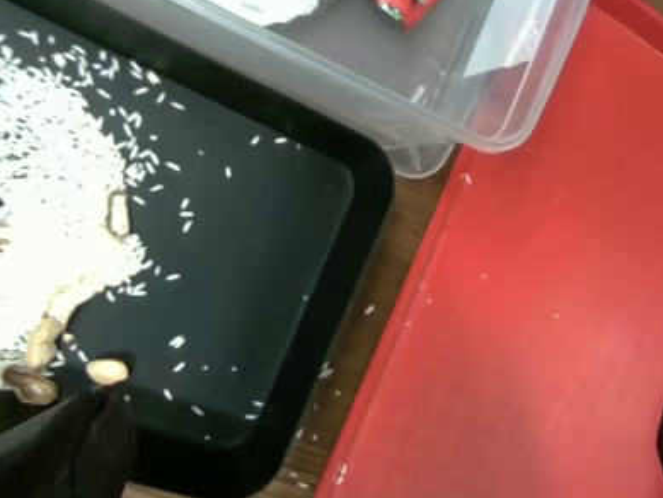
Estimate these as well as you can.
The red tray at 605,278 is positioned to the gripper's right.
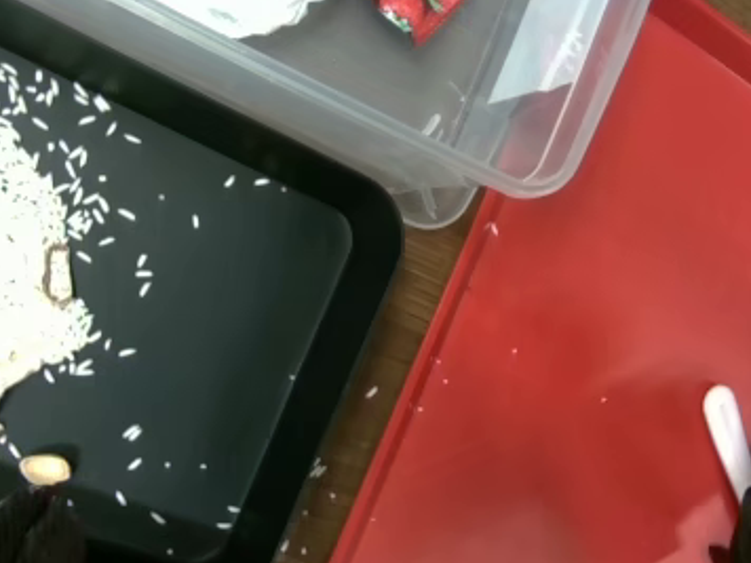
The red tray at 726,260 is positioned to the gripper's right.
